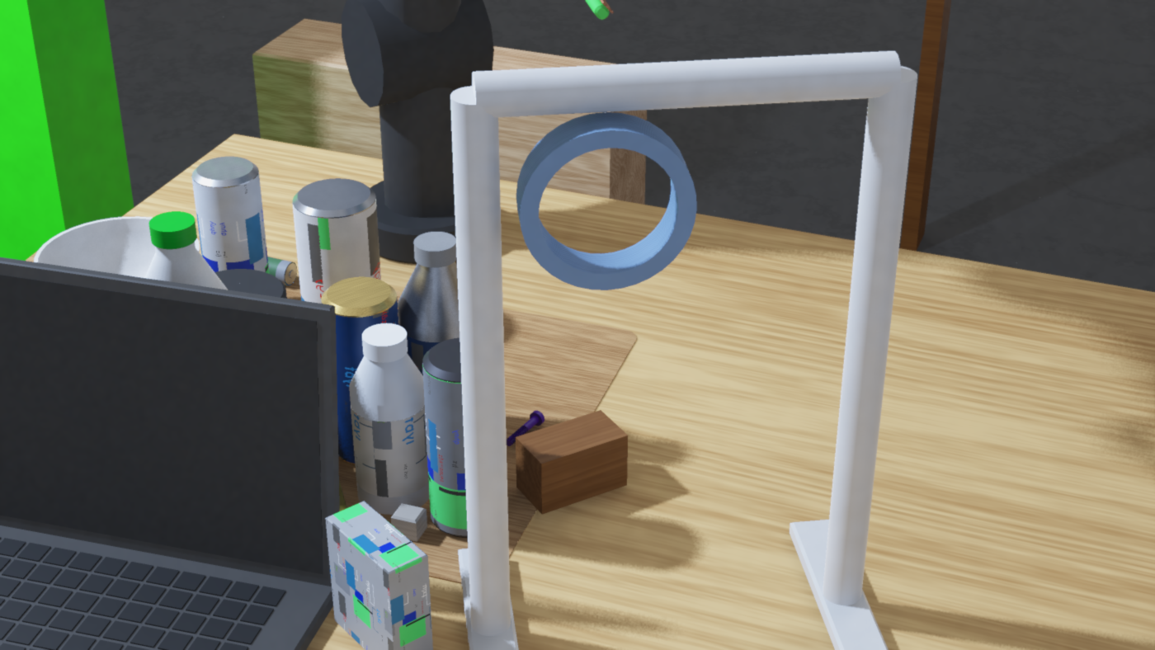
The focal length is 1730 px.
When you look at this photo, can you tell me which of the two, the bottle at x=388, y=423 or the can at x=230, y=214, is positioned farther away from the camera that took it?
can

Does the spot at x=1059, y=192 appear deeper in the image than the spot at x=58, y=496? (Y/N)
Y

How far does the camera sit from the bolt at x=533, y=421? Give it in centimeters.
130

